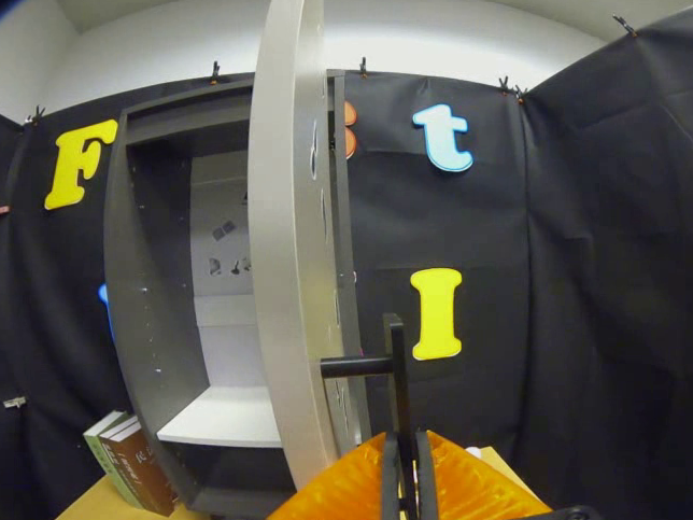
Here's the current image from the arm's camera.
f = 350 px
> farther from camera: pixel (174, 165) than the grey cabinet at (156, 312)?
Yes
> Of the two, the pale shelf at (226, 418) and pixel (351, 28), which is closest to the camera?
The pale shelf at (226, 418)
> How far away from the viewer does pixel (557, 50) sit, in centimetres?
~118.7 centimetres
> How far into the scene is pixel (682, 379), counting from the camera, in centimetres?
~51.1 centimetres
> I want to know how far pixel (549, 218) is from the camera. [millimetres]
~1003 millimetres
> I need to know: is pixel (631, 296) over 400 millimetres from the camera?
Yes
